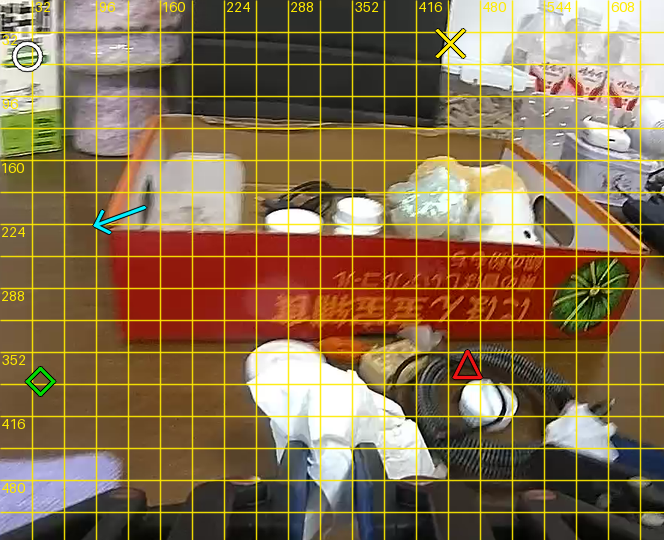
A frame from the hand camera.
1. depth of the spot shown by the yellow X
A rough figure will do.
646 millimetres
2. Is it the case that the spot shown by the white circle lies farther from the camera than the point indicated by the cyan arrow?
yes
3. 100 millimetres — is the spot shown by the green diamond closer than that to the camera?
no
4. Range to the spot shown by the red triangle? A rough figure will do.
294 millimetres
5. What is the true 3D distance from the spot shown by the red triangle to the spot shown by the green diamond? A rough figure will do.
230 millimetres
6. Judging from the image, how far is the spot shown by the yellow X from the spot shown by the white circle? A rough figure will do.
491 millimetres
